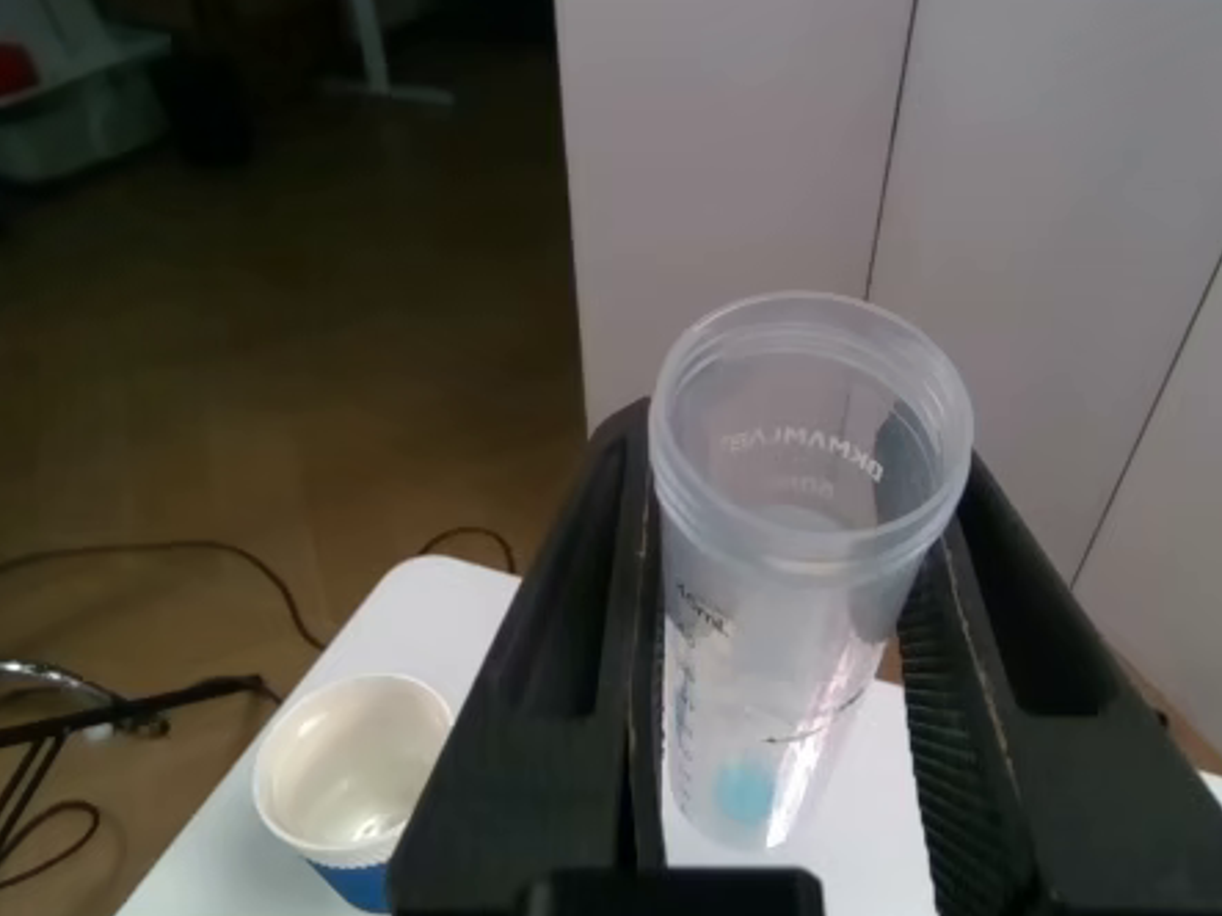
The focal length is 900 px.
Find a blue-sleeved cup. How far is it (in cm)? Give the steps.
Location: (354, 743)
Edges: (312, 864), (376, 673)
Size in pixels = √((376 - 312)² + (864 - 673)²) = 201 px
Actual size ≈ 7.8 cm
Depth = focal length × actual size / size in pixels = 900 × 7.8 / 201 = 34.9 cm
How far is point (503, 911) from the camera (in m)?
0.06
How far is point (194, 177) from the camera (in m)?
2.71
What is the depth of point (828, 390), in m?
0.11
